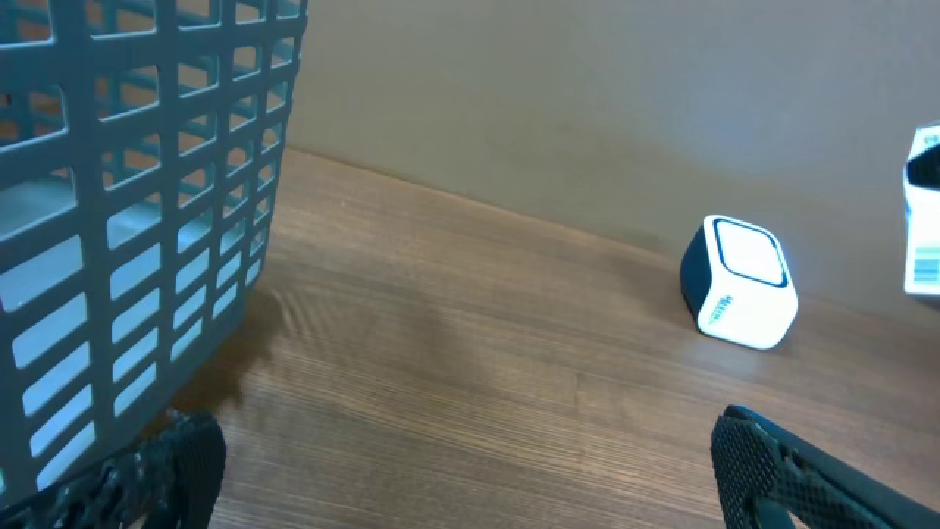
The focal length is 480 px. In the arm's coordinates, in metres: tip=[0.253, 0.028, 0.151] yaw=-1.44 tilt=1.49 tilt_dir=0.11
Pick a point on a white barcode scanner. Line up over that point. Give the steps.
White barcode scanner: pixel (739, 293)
Spot straight below the gripper: below the image
Offset right in the image ~ 0.293 m
Offset up in the image ~ 0.312 m
Image right, in the arm's axes = (cos(yaw), sin(yaw)) = (cos(-1.44), sin(-1.44)) = (0.130, -0.991)
Image up, in the arm's axes = (-sin(yaw), cos(yaw)) = (0.991, 0.130)
Move = offset right * image right + offset up * image up = 0.293 * (0.130, -0.991) + 0.312 * (0.991, 0.130) = (0.347, -0.250) m
New position = tip + move = (0.253, 0.028) + (0.347, -0.250) = (0.600, -0.222) m
Length of the move = sqrt(0.347**2 + (-0.250)**2) = 0.428 m
Lined up before the move (within 0.02 m)? 0.428 >= 0.02, so no
